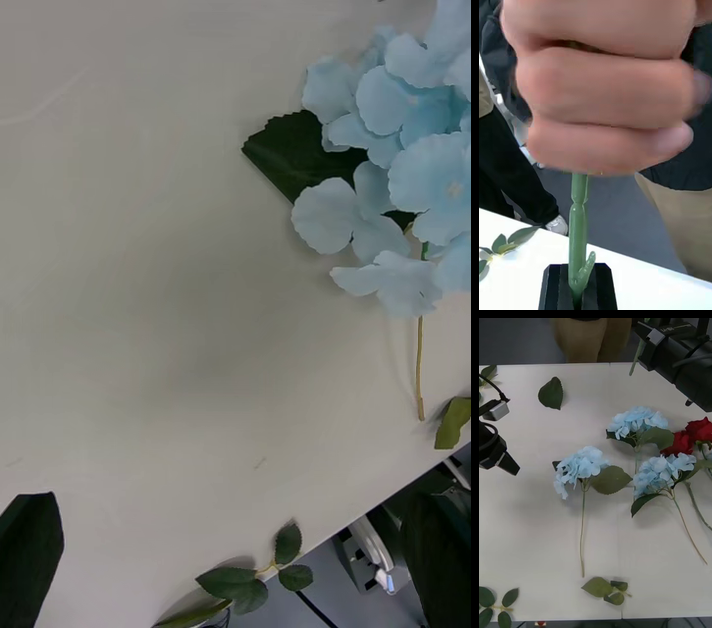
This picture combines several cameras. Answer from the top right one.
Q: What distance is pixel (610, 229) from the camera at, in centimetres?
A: 157.9 cm.
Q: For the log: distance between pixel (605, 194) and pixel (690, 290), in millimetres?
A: 1416 mm.
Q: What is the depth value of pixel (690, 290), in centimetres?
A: 42.2 cm.
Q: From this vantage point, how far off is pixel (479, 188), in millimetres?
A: 1501 mm.
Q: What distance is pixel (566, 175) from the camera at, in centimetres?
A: 216.8 cm.
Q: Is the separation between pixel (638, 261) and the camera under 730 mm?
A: Yes.
